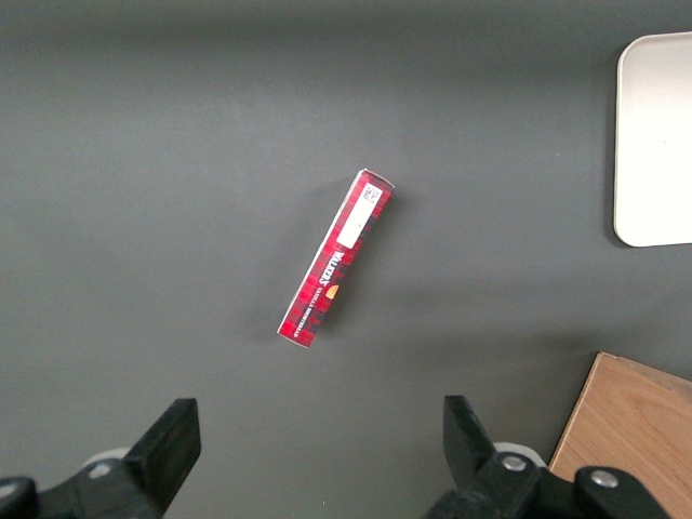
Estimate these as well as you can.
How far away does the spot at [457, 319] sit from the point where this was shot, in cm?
57.5
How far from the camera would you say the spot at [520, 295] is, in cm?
57.2
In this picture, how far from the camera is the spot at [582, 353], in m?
0.585
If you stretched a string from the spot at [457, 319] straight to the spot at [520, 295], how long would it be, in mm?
91
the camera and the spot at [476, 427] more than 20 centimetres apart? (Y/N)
N
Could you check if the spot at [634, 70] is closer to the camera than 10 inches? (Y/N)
N
